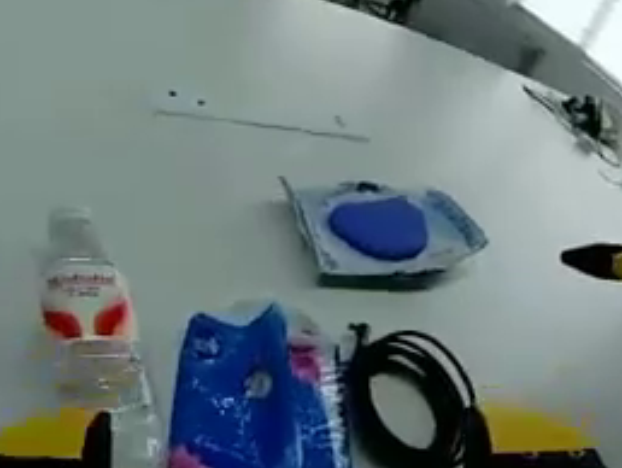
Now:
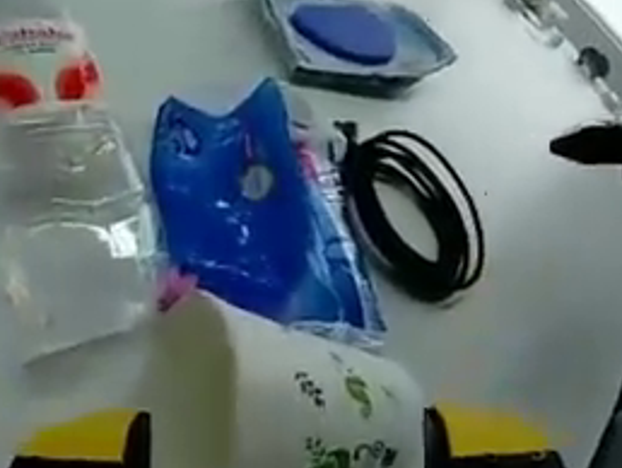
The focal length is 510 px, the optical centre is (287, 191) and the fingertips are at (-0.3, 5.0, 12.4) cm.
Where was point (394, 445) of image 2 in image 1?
out of view
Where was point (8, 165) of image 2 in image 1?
[60, 365]
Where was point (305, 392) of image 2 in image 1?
out of view
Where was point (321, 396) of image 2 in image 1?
out of view
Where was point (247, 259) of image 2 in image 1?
[241, 445]
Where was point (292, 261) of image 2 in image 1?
[274, 452]
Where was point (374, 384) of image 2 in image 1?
out of view
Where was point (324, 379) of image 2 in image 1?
out of view
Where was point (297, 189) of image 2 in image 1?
[288, 394]
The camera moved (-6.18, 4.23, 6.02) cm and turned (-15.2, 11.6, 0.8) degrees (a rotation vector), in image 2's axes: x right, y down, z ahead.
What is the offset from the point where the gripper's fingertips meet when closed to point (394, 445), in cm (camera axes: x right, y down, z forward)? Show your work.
Same point in image 1: out of view, so can't triangulate
Depth by eye ≈ 14.8 cm
Right of the camera ≈ 3.4 cm
Down from the camera ≈ 8.2 cm
Offset = (right, down, depth) - fingertips = (3.4, 8.2, 14.8) - (-0.3, 5.0, 12.4) = (3.7, 3.2, 2.4) cm
If I closed now, would that point be between the fingertips? no
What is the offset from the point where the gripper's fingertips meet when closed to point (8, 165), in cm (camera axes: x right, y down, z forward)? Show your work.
Same point in image 1: (60, 365)
Lens distortion: too large to triangulate
Depth by eye ≈ 14.4 cm
Right of the camera ≈ -8.9 cm
Down from the camera ≈ -0.8 cm
Offset = (right, down, depth) - fingertips = (-8.9, -0.8, 14.4) - (-0.3, 5.0, 12.4) = (-8.6, -5.8, 2.0) cm
If I closed now, would that point be between the fingertips? no
